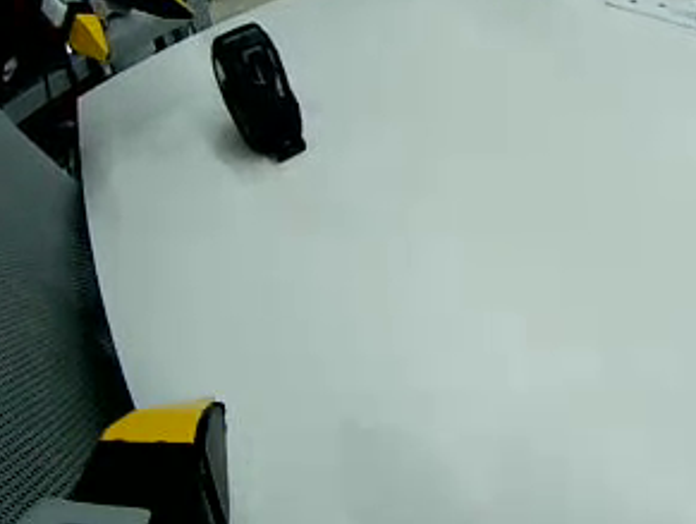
Does point x=553, y=474 appear deeper in the image than point x=182, y=230? Return a boolean.
False
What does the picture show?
A small black object sits on a big white tabletop, with a black and yellow gripper part at the lower left and grey mesh along the left side.
How far off is point x=501, y=113 from whoever took this picture? Roughly is fine.
Somewhere near 355 millimeters.
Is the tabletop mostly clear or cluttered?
The tabletop is mostly clear.
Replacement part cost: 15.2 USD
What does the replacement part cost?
The replacement part costs 15.2 USD.
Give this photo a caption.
A lone black object on a white table, seen from a gripper's camera.
